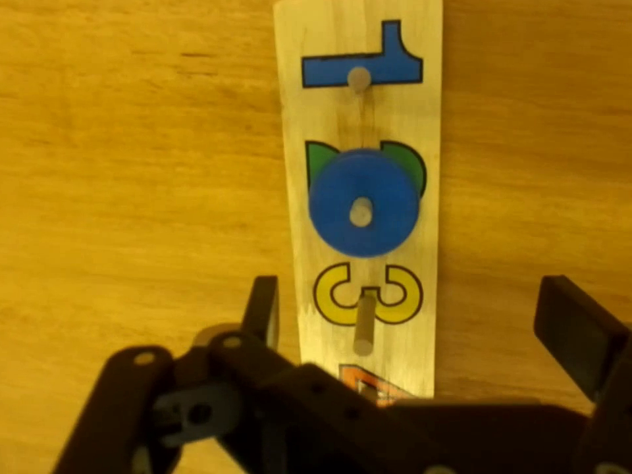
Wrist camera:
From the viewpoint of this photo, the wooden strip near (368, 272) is 19 cm away.
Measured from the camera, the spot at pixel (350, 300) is 20 cm away.
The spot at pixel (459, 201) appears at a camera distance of 18 cm.
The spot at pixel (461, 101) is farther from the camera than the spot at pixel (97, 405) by 8 cm.
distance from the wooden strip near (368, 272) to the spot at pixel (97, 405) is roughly 12 cm
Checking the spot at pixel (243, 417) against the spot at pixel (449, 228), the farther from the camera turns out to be the spot at pixel (449, 228).
